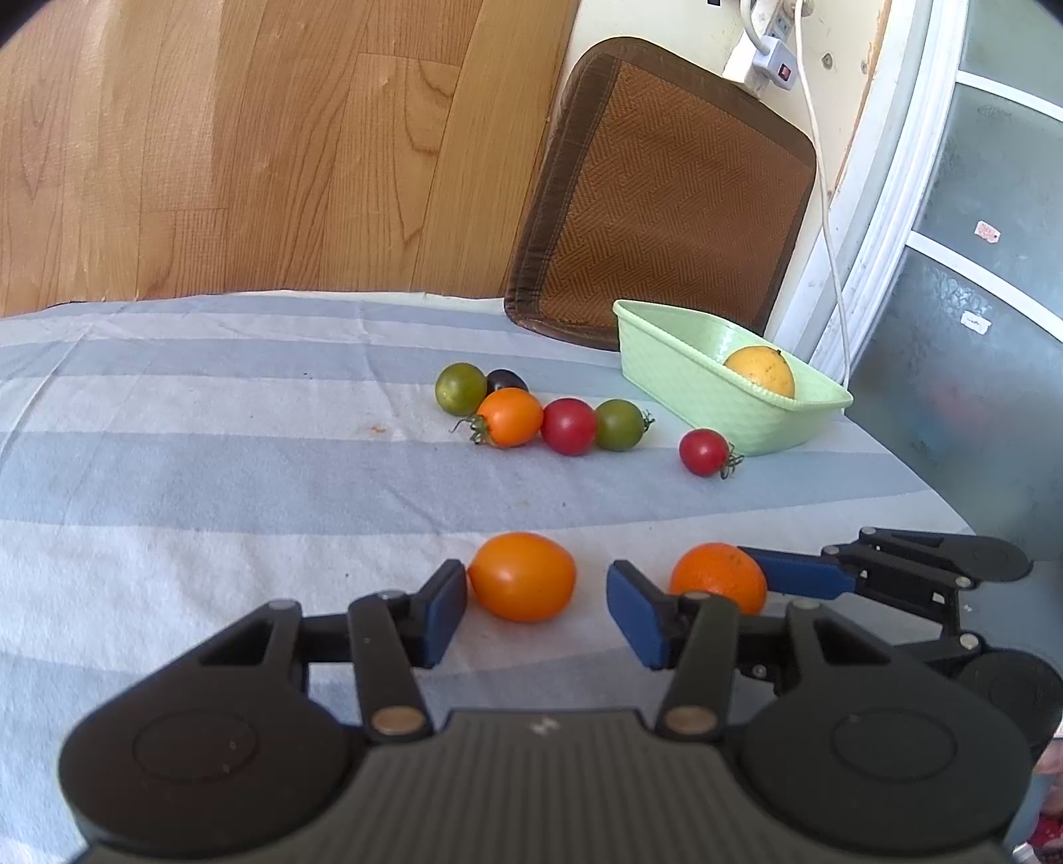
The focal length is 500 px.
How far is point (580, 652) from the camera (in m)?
0.160
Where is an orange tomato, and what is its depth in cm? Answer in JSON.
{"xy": [521, 575], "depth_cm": 14.7}
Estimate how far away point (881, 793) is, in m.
0.038
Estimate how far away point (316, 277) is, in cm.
39.6
